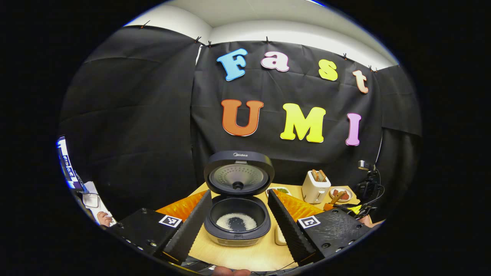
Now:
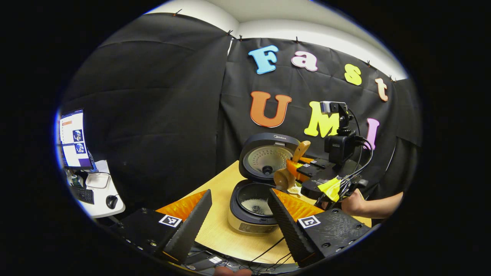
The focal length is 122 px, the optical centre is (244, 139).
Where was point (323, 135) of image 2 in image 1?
[300, 137]
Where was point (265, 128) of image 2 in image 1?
[238, 137]
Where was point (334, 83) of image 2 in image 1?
[308, 81]
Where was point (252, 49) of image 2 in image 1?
[220, 55]
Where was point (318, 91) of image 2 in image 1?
[292, 92]
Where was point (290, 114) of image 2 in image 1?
[264, 120]
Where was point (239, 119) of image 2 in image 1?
[211, 130]
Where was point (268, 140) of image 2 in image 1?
[227, 159]
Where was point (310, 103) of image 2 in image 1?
[284, 106]
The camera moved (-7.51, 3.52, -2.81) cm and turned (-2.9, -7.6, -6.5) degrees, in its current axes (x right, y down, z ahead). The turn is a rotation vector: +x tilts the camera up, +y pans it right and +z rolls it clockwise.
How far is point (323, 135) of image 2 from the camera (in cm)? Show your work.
Match in image 1: (300, 137)
Lens distortion: too large to triangulate
Estimated depth ≈ 78.6 cm
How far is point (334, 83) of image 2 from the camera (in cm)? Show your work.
Match in image 1: (308, 81)
Lens distortion: too large to triangulate
Estimated depth ≈ 66.4 cm
